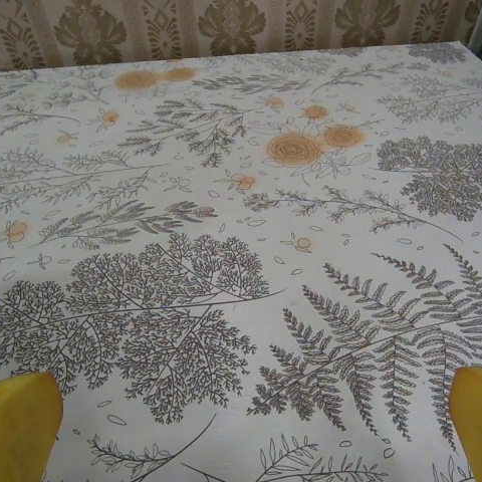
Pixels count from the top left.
How far to go forward till I'm level with the flowery table cover seen at (253,255)?
a. 3.6 inches b. 5.1 inches
b
